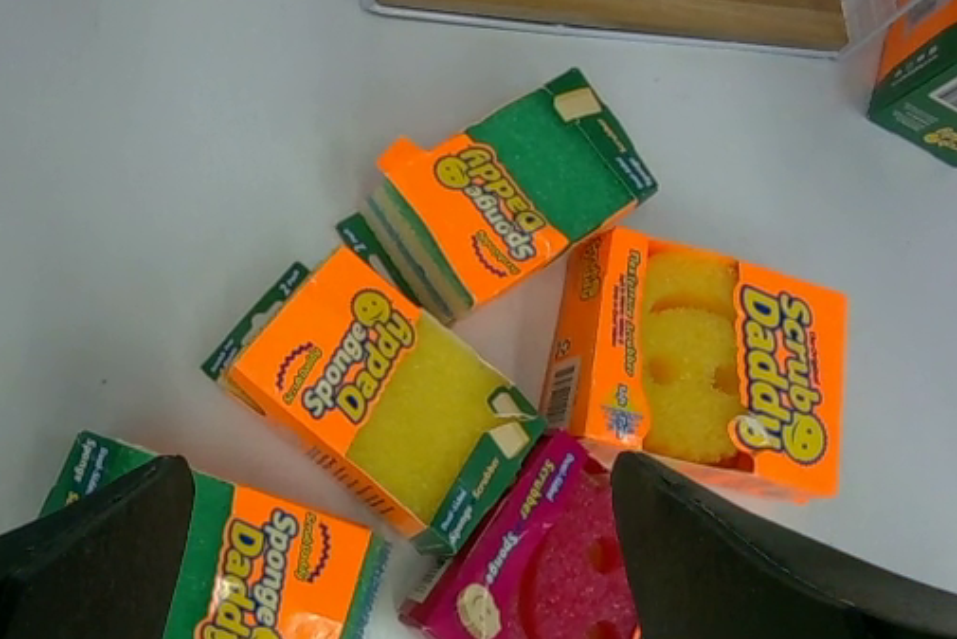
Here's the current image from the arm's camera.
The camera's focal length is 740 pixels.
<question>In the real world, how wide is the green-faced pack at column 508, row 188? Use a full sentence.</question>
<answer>The green-faced pack at column 508, row 188 measures 6.9 cm across.</answer>
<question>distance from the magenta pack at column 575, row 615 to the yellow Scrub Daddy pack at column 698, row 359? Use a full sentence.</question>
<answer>A straight line from the magenta pack at column 575, row 615 to the yellow Scrub Daddy pack at column 698, row 359 would be 13.2 cm long.</answer>
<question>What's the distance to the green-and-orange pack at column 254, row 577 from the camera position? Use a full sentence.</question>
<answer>The green-and-orange pack at column 254, row 577 is at a depth of 27.1 cm.</answer>
